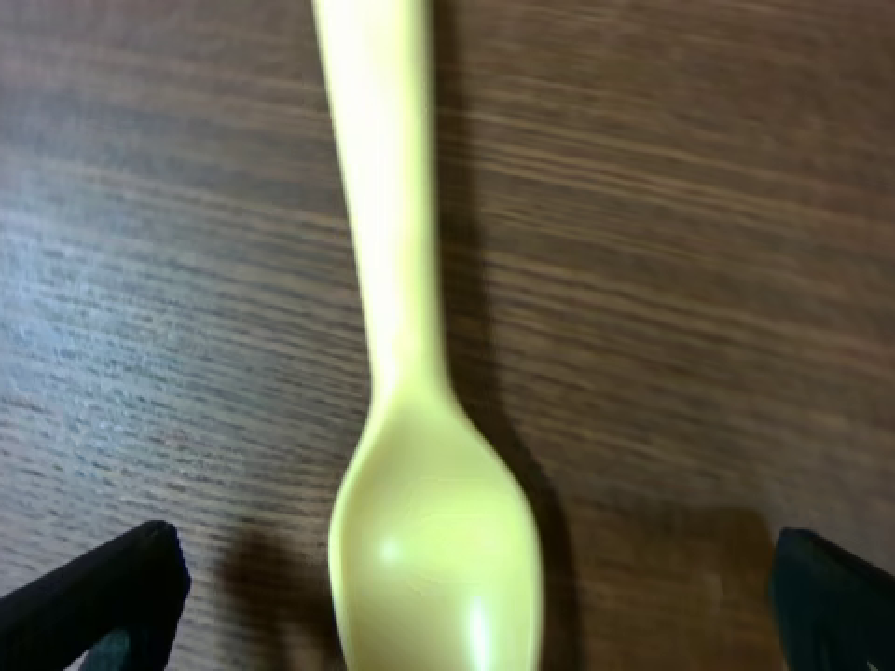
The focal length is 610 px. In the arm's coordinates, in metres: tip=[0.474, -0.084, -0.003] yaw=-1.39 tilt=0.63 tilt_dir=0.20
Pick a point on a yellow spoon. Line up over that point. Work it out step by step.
Yellow spoon: at (416, 373)
Spot straight below the gripper: (474, 550)
Error right in the picture ≈ -0.010 m
Error up in the picture ≈ 0.029 m
Picture right, in the arm's axes = (cos(yaw), sin(yaw)) = (cos(-1.39), sin(-1.39)) = (0.180, -0.984)
Picture up, in the arm's axes = (-sin(yaw), cos(yaw)) = (0.984, 0.180)
Move = error right × picture right + error up × picture up = -0.010 × (0.180, -0.984) + 0.029 × (0.984, 0.180) = (0.027, 0.015) m
New position = tip + move = (0.474, -0.084) + (0.027, 0.015) = (0.501, -0.069) m
Length of the move = √(0.027² + 0.015²) = 0.031 m
Already lined up (within 0.02 m)? 0.031 ≥ 0.02, so no
